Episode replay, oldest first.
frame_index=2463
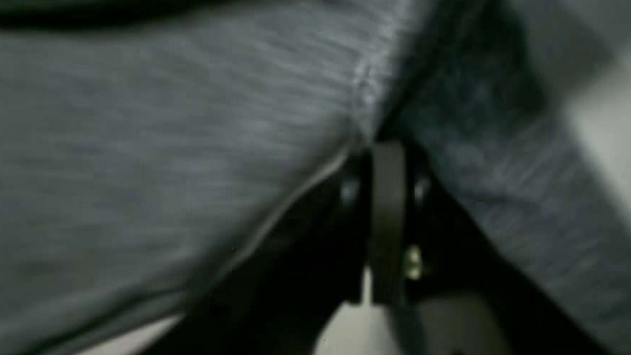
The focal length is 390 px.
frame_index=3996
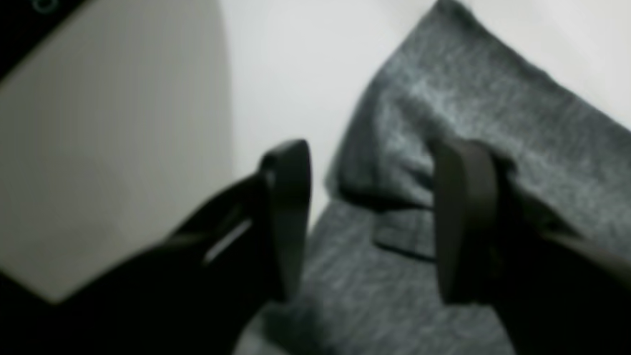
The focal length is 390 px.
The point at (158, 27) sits 220mm from the camera.
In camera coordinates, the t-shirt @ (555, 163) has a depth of 200mm.
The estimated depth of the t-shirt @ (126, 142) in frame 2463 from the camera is 165mm.
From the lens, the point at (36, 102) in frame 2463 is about 172mm away.
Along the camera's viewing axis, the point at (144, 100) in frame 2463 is 163mm out.
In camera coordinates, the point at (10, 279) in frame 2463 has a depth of 174mm.
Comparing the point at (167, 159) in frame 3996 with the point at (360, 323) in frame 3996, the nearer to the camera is the point at (360, 323) in frame 3996.
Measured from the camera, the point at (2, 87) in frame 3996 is 207mm away.
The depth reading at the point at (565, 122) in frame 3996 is 203mm.
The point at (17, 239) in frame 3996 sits 182mm from the camera.
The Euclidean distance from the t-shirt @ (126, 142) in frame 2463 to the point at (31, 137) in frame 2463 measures 40mm.
